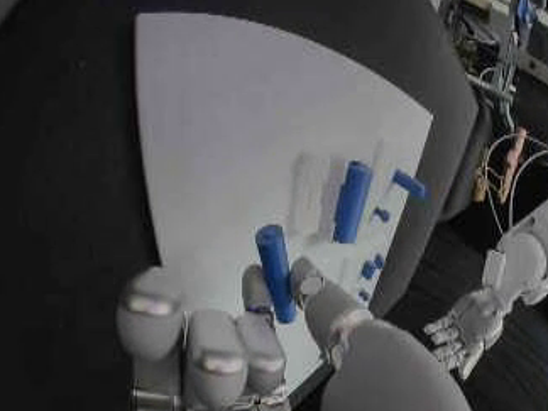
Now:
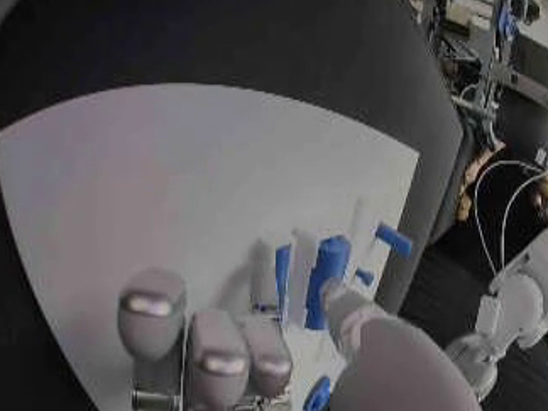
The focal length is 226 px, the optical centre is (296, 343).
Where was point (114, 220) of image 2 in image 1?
[208, 101]
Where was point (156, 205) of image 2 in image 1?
[238, 100]
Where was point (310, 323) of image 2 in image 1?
[338, 236]
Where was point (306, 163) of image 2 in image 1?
[340, 99]
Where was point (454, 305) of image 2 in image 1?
[466, 285]
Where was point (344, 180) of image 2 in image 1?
[368, 121]
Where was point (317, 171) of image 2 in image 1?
[347, 108]
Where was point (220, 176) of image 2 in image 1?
[282, 93]
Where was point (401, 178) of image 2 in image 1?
[416, 134]
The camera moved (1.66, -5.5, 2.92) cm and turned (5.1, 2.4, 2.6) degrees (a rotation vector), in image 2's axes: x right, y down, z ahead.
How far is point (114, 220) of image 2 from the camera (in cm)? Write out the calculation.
In image 1: (208, 101)
Lens distortion: too large to triangulate
Estimated depth ≈ 6.7 cm
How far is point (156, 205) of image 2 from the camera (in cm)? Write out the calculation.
In image 1: (238, 100)
Lens distortion: too large to triangulate
Estimated depth ≈ 7.8 cm
